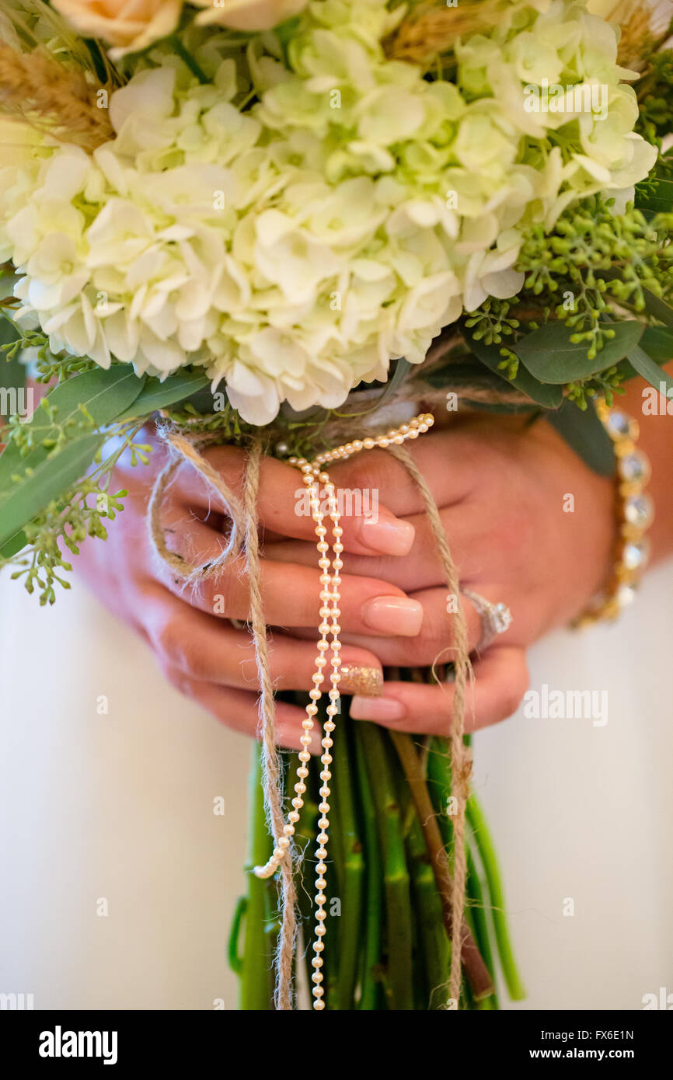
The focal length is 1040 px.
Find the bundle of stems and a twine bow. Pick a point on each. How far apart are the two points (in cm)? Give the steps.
Bundle of stems: pixel (380, 883), depth ≈ 32.5 cm
Twine bow: pixel (265, 702), depth ≈ 29.2 cm
Offset across the image ≈ 7.0 cm
Depth offset = 32.5 − 29.2 = 3.3 cm
Distance = √(offset across the image² + depth offset²) = √(7.0² + 3.3²) = 7.7 cm
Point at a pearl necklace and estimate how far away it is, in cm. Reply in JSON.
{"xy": [318, 676], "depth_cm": 29.6}
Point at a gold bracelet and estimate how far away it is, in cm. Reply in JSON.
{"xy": [625, 517], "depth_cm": 37.1}
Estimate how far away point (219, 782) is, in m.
0.374
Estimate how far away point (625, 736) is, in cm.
38.5
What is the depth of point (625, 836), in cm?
37.8
